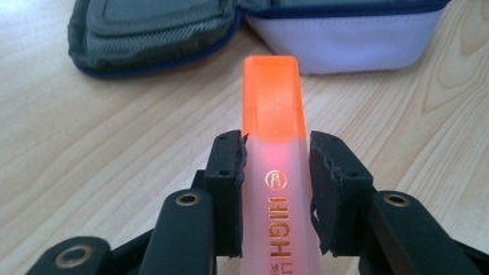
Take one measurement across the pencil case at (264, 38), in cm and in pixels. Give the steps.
Real span ~ 21.6 cm
Endpoints: (68, 38), (430, 38)
Span in the image = 430 - 68 = 362 px
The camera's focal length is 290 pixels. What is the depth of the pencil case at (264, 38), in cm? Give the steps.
Distance from the camera = focal length * real span / span in the image = 290 * 21.6 / 362 = 17.3 cm
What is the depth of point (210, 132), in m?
0.158
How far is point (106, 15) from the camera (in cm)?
17.1
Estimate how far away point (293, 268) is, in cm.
8.6
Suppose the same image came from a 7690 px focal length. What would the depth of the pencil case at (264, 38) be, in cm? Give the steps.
Distance from the camera = focal length * real span / span in the image = 7690 * 21.6 / 362 = 458.9 cm
